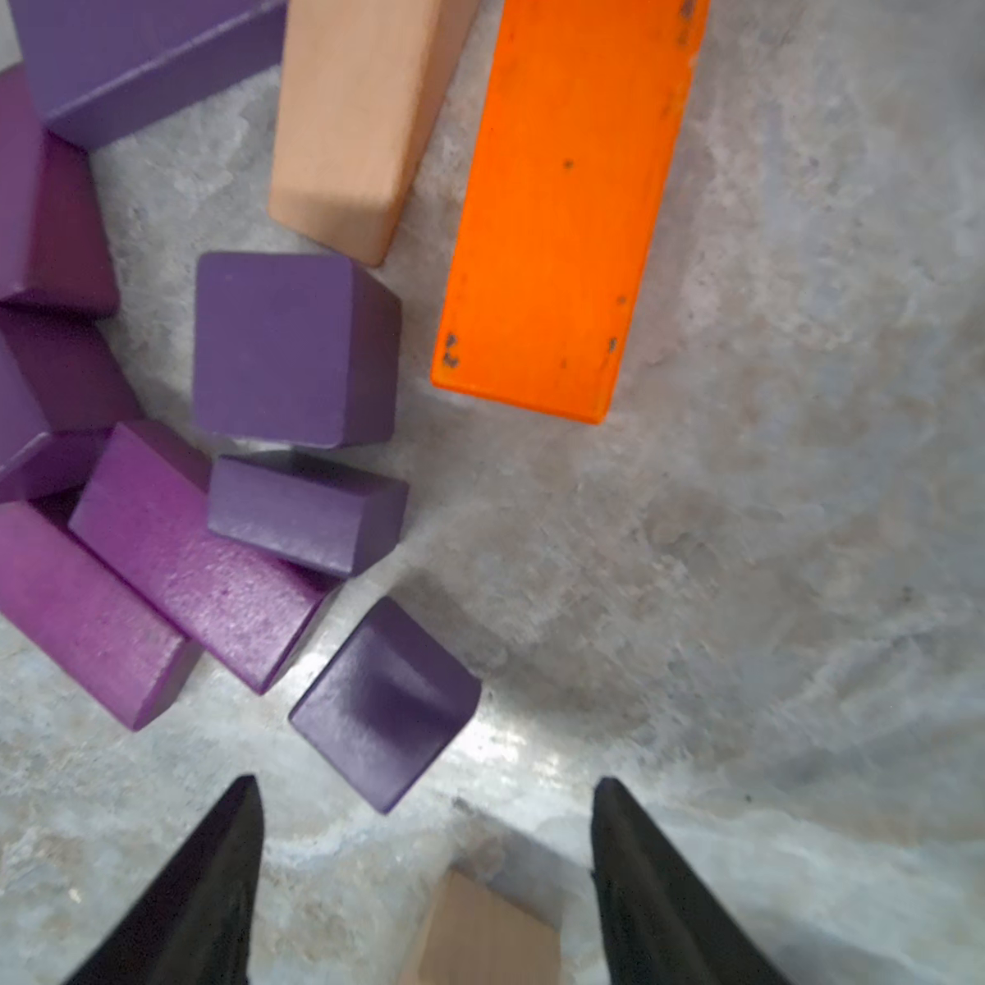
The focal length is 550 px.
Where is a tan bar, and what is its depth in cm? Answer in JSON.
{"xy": [479, 934], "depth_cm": 12.1}
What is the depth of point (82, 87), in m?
0.111
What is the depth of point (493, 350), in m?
0.087
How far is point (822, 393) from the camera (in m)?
0.102
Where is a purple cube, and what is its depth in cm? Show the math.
Location: (385, 704)
Edge pixels: (331, 765), (439, 643)
Size in pixels = √((439 − 331)² + (765 − 643)²) = 163 px
Physical size ≈ 3.2 cm
Depth = focal length × physical size / size in pixels = 550 × 3.2 / 163 = 10.8 cm
